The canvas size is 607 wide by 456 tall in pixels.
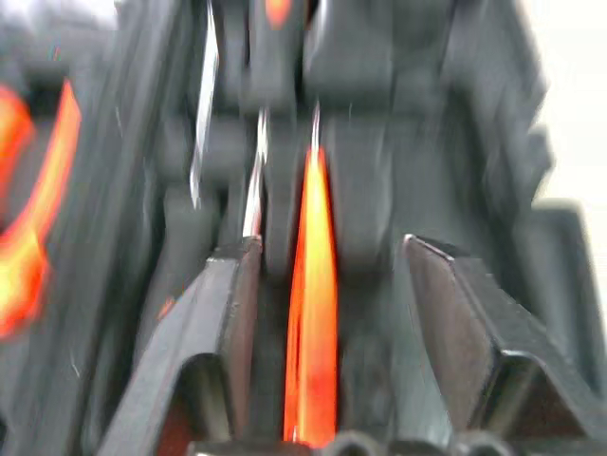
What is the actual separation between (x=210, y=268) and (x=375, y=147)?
0.258 feet

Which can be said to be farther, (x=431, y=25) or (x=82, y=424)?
(x=431, y=25)

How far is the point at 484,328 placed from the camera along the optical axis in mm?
64

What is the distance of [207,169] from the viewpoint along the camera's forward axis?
0.451 feet

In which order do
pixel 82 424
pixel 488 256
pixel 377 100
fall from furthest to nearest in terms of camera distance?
pixel 377 100 > pixel 488 256 > pixel 82 424

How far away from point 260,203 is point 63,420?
86mm

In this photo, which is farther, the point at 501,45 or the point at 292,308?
the point at 501,45

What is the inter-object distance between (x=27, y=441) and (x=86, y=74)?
13.7 centimetres

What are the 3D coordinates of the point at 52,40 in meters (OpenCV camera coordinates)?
(-0.115, -0.087, 0.170)

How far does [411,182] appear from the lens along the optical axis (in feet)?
0.47

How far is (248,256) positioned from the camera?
10.2cm

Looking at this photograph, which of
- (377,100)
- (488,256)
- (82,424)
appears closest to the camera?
(82,424)

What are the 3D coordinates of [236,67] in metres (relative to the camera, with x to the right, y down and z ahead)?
(-0.029, -0.070, 0.161)

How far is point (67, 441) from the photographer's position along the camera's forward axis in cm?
10.2

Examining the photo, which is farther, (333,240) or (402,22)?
(402,22)

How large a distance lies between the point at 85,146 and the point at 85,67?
0.148ft

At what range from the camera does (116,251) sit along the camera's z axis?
0.12 m

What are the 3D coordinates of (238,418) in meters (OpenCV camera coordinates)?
(-0.012, 0.035, 0.070)

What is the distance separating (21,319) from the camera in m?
0.12

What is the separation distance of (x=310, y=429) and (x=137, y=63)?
0.15m

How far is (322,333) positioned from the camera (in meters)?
0.11

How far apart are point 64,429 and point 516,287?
0.14m

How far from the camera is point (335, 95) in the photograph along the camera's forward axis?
14.8cm
